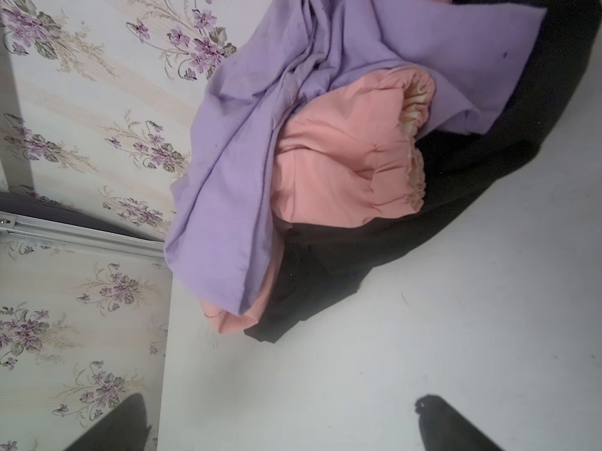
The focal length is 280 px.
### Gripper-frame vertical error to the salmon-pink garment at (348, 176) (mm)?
Up: 46 millimetres

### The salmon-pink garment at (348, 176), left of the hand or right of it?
Right

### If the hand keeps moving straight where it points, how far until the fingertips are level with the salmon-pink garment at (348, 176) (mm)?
114 millimetres

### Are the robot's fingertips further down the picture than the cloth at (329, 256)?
Yes

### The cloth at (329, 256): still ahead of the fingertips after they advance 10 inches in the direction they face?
No

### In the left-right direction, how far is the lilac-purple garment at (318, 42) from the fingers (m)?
Right: 0.030 metres

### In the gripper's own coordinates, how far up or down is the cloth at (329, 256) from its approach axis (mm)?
Down: 21 millimetres

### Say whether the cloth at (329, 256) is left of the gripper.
No

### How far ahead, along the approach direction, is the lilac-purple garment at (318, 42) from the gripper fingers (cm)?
18.4 centimetres

